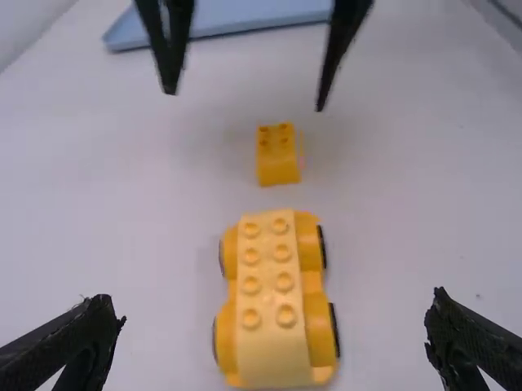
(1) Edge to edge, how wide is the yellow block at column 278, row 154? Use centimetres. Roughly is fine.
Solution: 3 centimetres.
